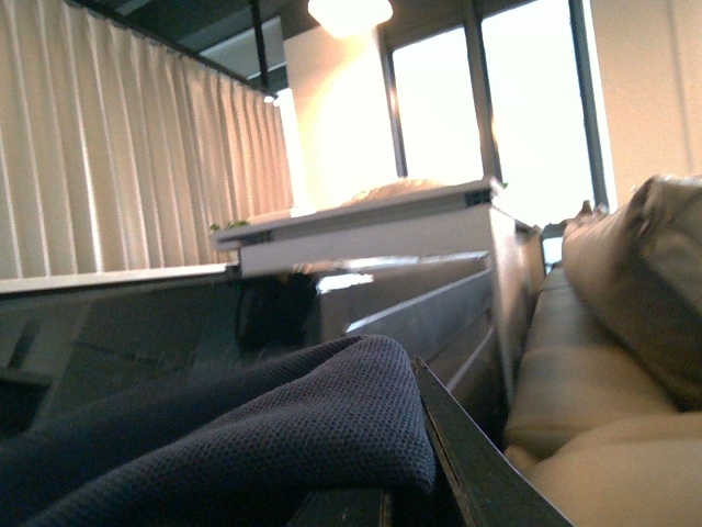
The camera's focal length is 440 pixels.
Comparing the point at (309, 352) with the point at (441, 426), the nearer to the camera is the point at (441, 426).
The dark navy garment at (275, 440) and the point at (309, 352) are 3.6cm apart.
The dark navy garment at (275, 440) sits 6.5cm from the camera.
